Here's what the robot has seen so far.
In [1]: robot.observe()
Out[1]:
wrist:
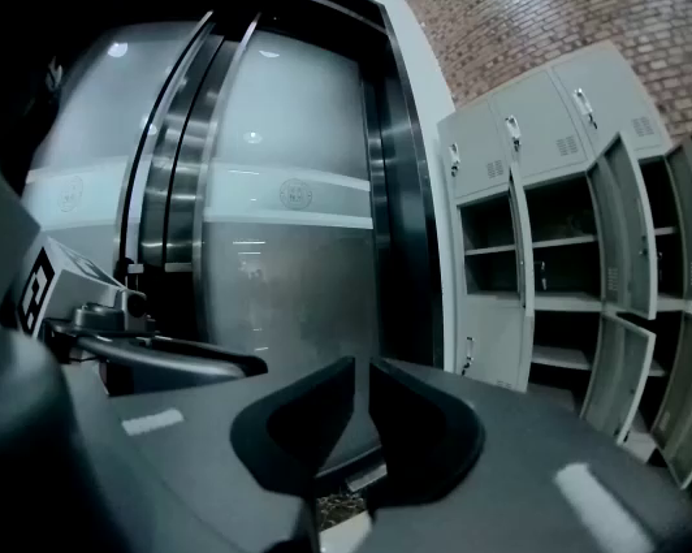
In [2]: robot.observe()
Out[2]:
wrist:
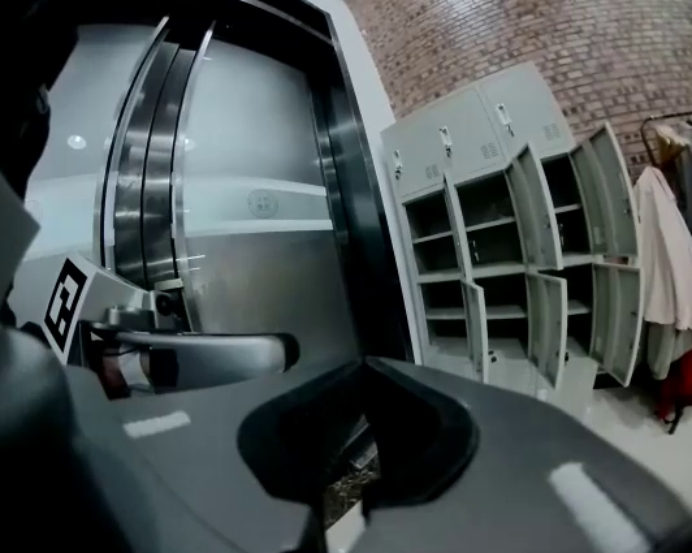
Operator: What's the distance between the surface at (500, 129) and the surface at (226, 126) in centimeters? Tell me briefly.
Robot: Estimated: 115.0 cm.
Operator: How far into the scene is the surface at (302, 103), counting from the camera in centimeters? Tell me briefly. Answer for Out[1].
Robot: Maybe 67.2 cm.
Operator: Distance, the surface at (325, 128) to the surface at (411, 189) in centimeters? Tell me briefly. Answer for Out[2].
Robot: roughly 61.5 cm
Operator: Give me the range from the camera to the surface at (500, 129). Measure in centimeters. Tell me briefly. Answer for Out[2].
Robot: 55.4 cm from the camera.
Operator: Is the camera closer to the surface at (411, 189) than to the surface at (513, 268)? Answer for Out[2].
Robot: No
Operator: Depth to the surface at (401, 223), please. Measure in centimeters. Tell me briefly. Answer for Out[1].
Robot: Approximately 80.5 cm.
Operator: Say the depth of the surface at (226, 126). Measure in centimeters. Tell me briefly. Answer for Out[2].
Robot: 60.3 cm, roughly.
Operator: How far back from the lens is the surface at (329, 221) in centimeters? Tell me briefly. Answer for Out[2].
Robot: Looks like 94.3 cm.
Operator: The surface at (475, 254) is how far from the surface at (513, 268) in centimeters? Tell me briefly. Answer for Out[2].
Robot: My estimate is 27.4 cm.
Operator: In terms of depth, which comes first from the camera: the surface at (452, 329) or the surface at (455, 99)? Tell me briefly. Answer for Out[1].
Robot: It's the surface at (452, 329).
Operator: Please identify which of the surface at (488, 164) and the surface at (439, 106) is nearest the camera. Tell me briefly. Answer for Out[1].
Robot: I'd say the surface at (488, 164).
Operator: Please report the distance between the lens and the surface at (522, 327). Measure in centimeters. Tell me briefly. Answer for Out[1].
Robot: It's roughly 56.6 cm from the lens.
